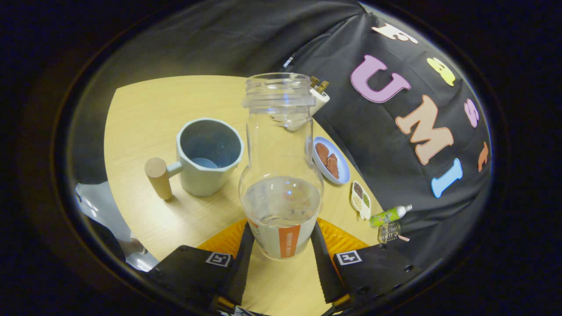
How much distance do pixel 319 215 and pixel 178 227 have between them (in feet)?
0.998

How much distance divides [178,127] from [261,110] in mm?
295

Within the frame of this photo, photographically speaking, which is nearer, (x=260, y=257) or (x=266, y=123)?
(x=266, y=123)

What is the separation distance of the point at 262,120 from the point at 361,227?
516 mm

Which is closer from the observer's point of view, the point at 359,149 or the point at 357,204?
the point at 357,204

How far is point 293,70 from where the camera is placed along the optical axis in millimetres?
800

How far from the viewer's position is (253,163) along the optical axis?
9.0 centimetres

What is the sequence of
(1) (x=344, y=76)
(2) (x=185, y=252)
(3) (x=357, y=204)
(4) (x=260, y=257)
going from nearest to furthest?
(2) (x=185, y=252)
(4) (x=260, y=257)
(3) (x=357, y=204)
(1) (x=344, y=76)

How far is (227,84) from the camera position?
45.8 cm

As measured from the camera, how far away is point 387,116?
0.583 metres

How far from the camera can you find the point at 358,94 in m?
0.636

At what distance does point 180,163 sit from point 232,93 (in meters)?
0.419

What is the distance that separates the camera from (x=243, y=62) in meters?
0.528

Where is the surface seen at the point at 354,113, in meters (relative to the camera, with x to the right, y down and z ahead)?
(0.405, -0.326, 0.703)

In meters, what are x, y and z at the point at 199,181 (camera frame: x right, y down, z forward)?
(-0.104, 0.026, 0.154)

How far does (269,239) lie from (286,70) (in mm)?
1108

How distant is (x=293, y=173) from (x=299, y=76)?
65 millimetres

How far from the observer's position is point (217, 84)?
0.427m

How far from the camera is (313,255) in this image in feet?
0.786

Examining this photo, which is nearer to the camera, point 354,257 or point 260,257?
point 354,257

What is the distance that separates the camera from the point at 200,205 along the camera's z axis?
19.5cm

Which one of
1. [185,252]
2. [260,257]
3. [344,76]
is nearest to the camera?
[185,252]

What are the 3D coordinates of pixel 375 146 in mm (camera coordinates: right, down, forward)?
(521, -110, 693)
